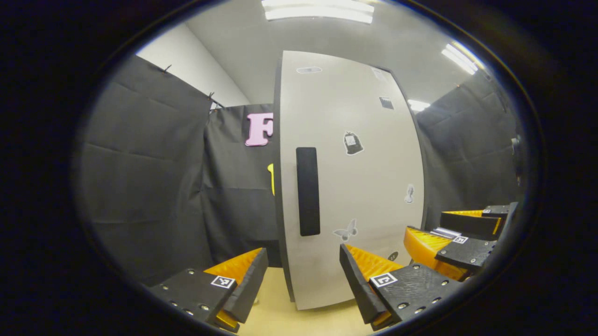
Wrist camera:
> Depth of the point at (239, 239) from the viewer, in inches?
Close to 34.5 inches.
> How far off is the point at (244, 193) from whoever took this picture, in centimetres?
Estimated at 94.3 centimetres.
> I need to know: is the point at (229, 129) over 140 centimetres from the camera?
nope
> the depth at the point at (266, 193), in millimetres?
Around 966 millimetres.
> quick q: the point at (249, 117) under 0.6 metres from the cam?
nope
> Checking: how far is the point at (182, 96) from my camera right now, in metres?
Looks like 0.709 metres.
